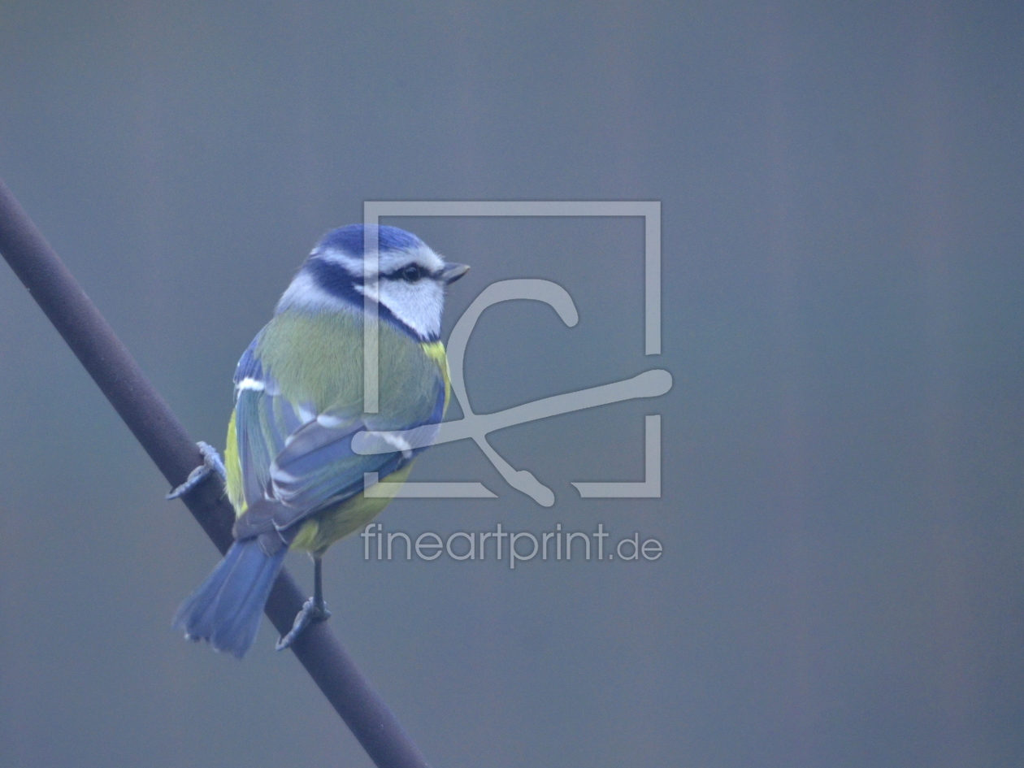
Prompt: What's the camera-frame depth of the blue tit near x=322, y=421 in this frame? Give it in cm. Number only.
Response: 33.1

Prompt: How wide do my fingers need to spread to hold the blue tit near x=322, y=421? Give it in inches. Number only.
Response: 1.8

